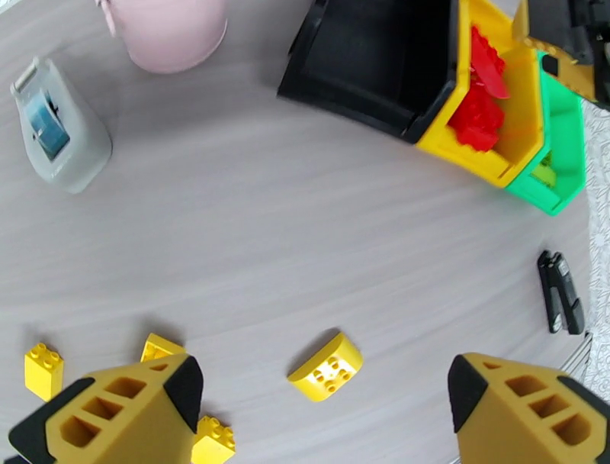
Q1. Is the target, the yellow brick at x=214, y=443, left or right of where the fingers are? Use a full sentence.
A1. With respect to the fingers, the yellow brick at x=214, y=443 is located on the left.

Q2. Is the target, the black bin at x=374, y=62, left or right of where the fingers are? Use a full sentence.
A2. With respect to the fingers, the black bin at x=374, y=62 is located on the right.

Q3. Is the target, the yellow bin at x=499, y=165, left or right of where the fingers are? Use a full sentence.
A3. With respect to the fingers, the yellow bin at x=499, y=165 is located on the right.

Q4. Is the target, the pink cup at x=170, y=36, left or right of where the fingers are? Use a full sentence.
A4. With respect to the fingers, the pink cup at x=170, y=36 is located on the left.

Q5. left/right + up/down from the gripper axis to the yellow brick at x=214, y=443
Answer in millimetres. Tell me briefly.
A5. Go 82 millimetres left and 162 millimetres down.

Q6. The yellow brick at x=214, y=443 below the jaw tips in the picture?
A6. Yes.

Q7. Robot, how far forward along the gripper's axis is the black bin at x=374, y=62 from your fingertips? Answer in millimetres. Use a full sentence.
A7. Counting only the direction the gripper points, the black bin at x=374, y=62 is ahead of the jaw tips by 249 millimetres.

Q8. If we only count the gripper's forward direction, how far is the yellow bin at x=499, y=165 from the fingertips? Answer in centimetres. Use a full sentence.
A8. Measured along the approach axis, the fingertips are short of the yellow bin at x=499, y=165 by 20.4 centimetres.

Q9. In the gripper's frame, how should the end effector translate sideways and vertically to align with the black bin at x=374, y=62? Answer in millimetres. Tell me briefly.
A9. Go 54 millimetres right and 96 millimetres up.

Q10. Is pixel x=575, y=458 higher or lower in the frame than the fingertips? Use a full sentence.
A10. In the frame, pixel x=575, y=458 appears lower than the fingertips.

